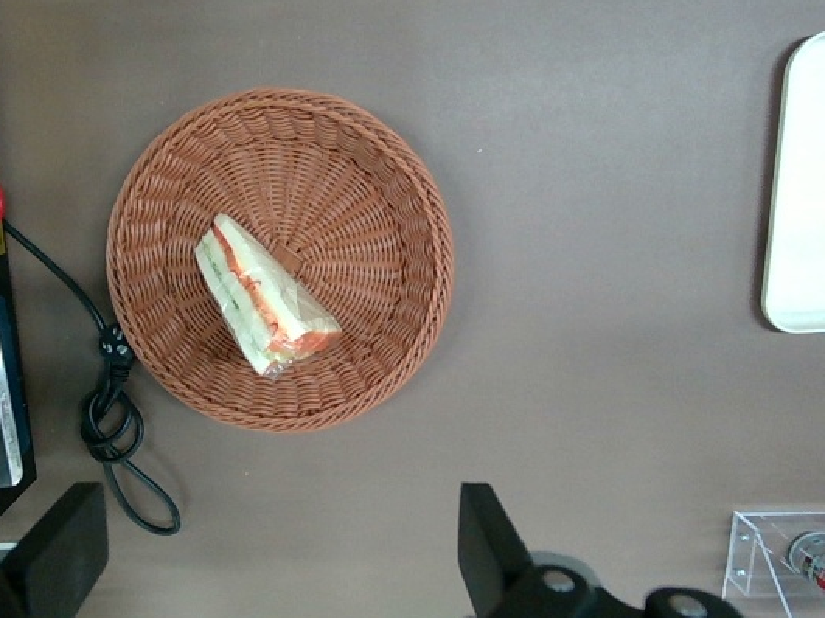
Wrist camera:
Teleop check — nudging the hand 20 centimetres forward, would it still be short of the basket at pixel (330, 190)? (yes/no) Yes
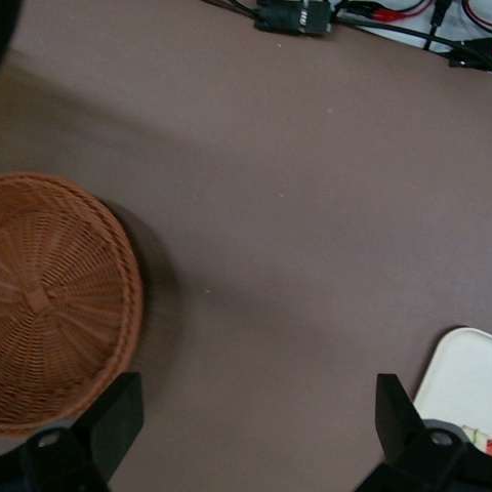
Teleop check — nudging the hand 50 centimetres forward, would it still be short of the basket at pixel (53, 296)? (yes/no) No
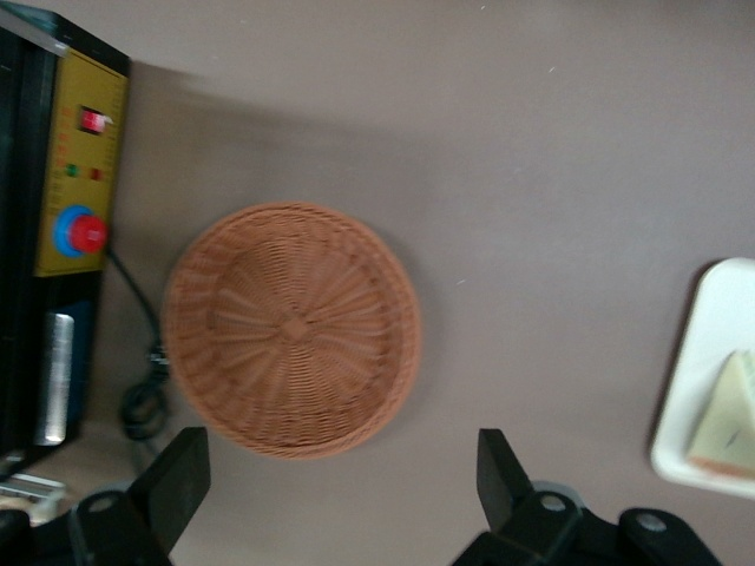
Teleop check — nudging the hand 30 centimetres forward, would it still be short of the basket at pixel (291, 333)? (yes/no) Yes
